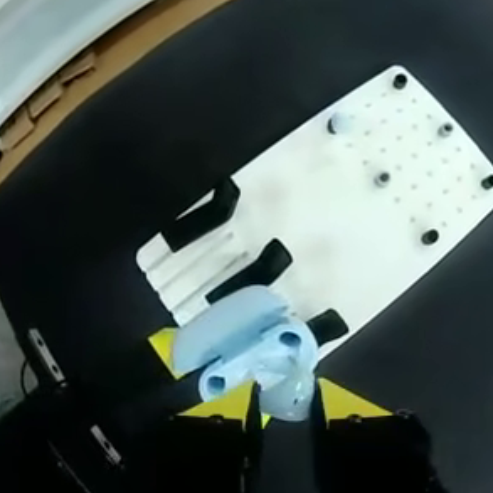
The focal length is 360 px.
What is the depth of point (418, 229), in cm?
27.7
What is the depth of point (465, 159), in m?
0.28
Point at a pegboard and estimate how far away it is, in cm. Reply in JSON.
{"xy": [379, 184], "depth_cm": 27.7}
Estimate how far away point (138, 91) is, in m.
0.30
